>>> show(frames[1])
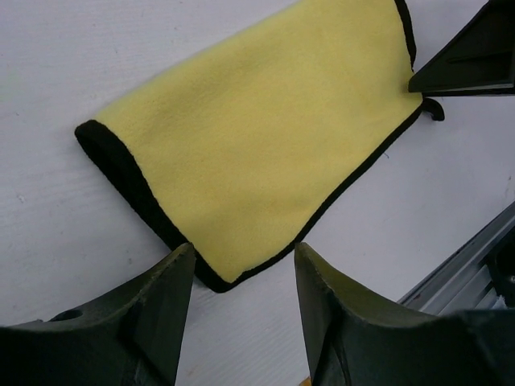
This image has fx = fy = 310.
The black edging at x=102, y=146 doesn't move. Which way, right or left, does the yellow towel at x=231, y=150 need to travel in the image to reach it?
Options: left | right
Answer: left
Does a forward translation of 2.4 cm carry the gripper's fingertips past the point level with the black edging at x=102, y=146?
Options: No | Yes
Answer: No
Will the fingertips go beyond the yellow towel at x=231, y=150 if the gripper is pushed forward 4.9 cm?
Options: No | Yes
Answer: No
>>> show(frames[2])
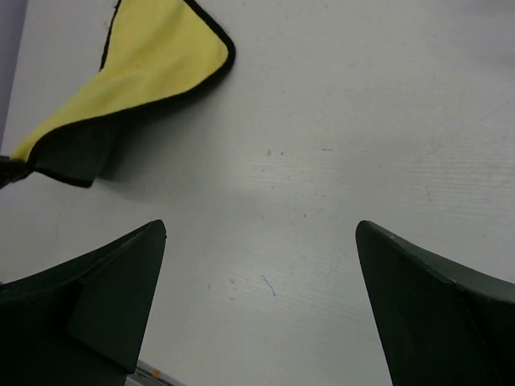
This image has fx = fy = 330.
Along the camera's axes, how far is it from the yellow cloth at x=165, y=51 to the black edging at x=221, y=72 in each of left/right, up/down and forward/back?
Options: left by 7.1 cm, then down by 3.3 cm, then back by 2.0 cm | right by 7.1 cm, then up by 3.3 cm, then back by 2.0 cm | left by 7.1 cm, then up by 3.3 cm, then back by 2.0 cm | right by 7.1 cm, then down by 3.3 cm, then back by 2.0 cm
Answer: right by 7.1 cm, then down by 3.3 cm, then back by 2.0 cm
